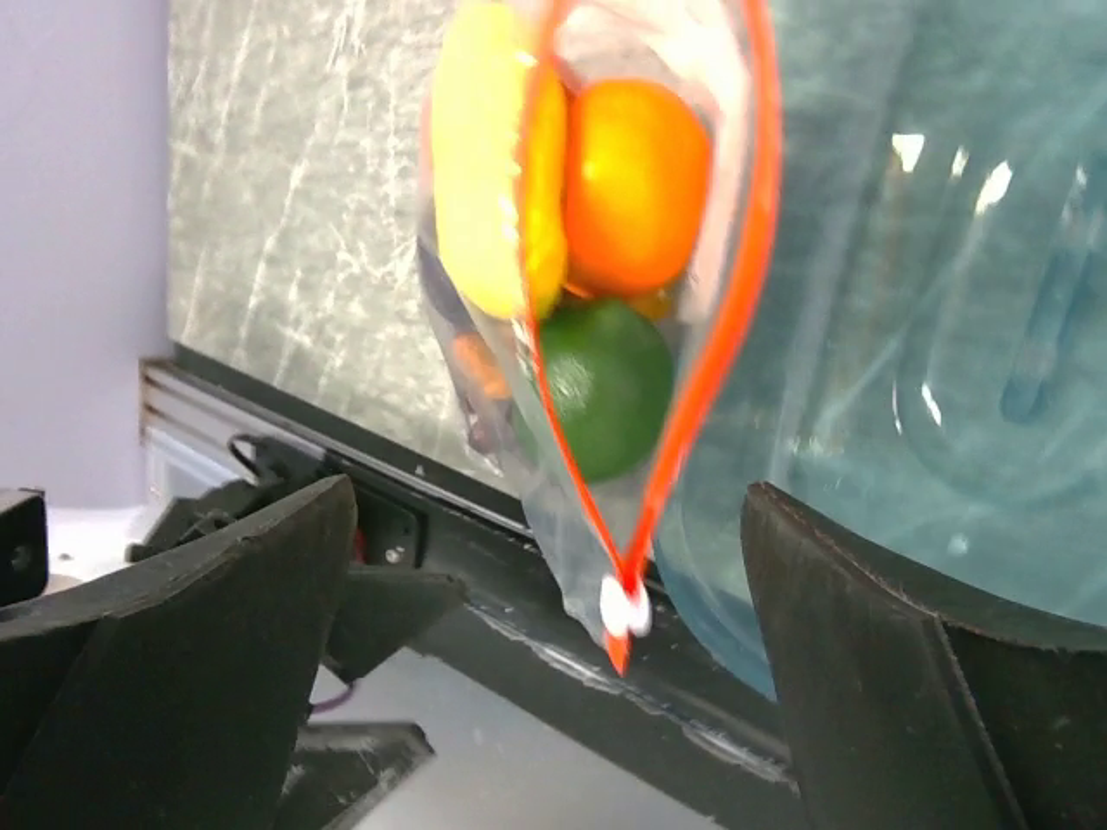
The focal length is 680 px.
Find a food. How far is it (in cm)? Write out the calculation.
Location: (474, 128)
Endpoints: (433, 161), (563, 161)
Apparent size = 563 - 433 = 130 px
Actual size ≈ 4.8 cm
Depth = focal length · actual size / apparent size = 680 · 4.8 / 130 = 25.1 cm
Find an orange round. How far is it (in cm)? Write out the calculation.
Location: (640, 146)
Endpoints: (633, 295), (641, 80)
Apparent size = √((641 - 633)² + (295 - 80)²) = 215 px
Actual size ≈ 7.9 cm
Depth = focal length · actual size / apparent size = 680 · 7.9 / 215 = 25.0 cm
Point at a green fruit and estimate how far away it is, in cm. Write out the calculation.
Location: (609, 362)
Endpoints: (587, 303), (640, 462)
Apparent size = √((640 - 587)² + (462 - 303)²) = 168 px
Actual size ≈ 6.6 cm
Depth = focal length · actual size / apparent size = 680 · 6.6 / 168 = 26.7 cm
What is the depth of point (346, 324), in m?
0.51
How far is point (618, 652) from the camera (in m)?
0.20
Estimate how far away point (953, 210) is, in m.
0.29
